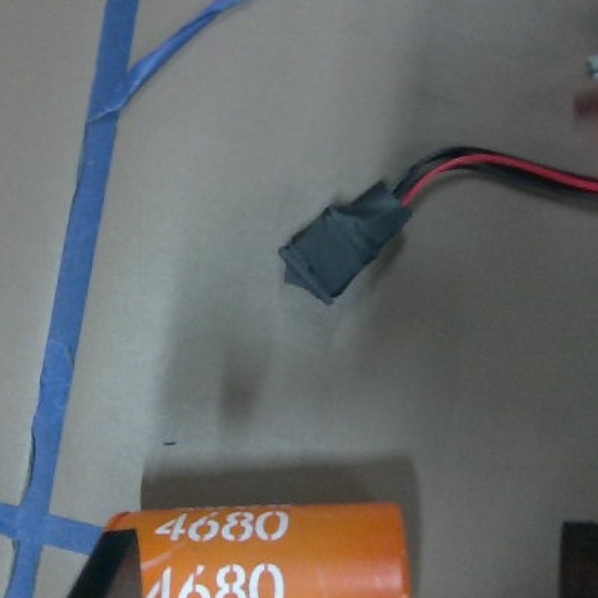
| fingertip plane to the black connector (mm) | 38 |
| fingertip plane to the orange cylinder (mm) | 9 |
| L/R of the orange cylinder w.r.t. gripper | left |
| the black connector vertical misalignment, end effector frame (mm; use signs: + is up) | 66 |
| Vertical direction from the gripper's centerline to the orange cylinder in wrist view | down |
